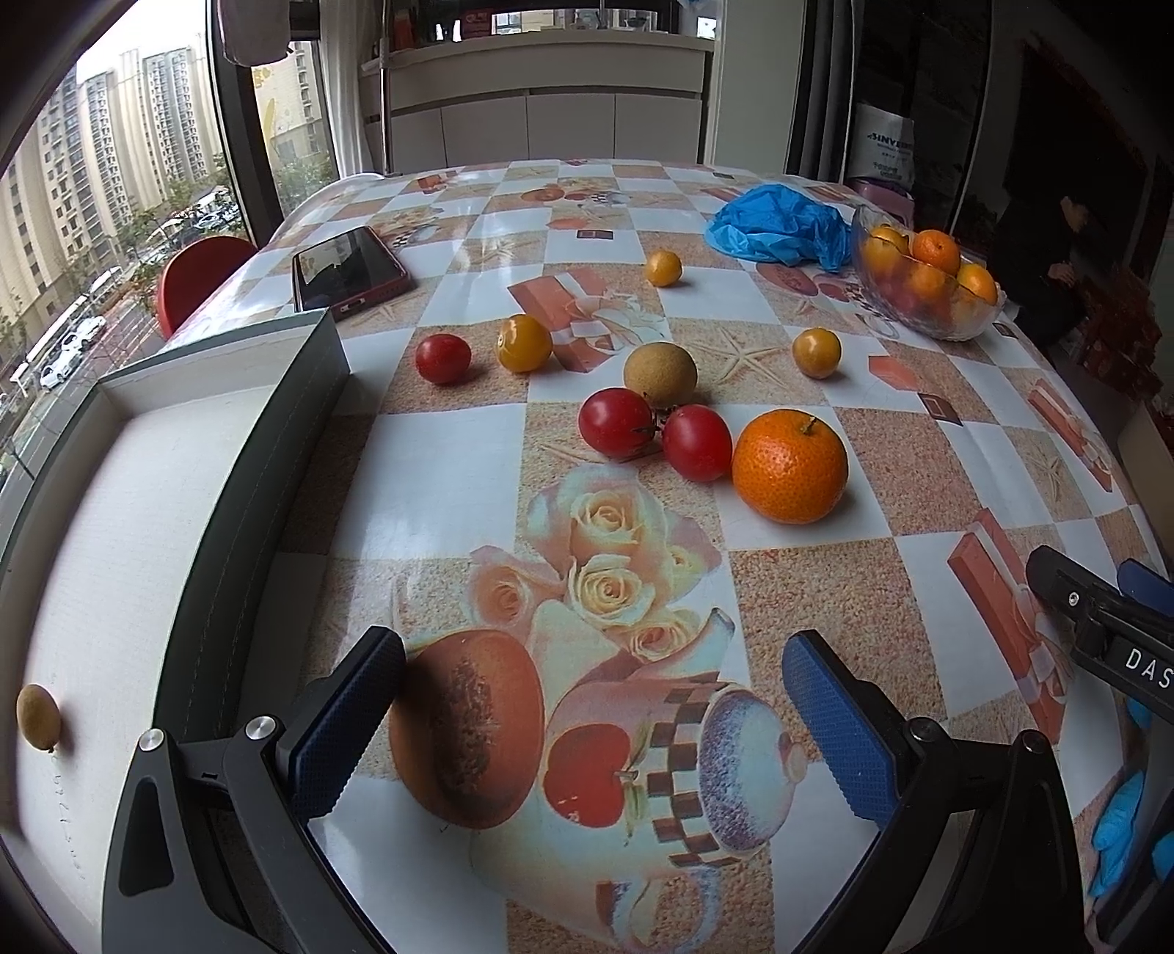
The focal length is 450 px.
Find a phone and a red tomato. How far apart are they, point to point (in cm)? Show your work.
Phone: at (348, 273), depth ≈ 23.9 cm
Red tomato: at (695, 439), depth ≈ 13.3 cm
Gap in the image plane ≈ 23.2 cm
Depth gap = 23.9 - 13.3 = 10.6 cm
Straight-line distance = √(gap in the image plane² + depth gap²) = √(23.2² + 10.6²) = 25.5 cm
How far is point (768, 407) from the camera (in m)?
0.169
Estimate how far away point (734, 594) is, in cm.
12.2
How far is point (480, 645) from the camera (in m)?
0.113
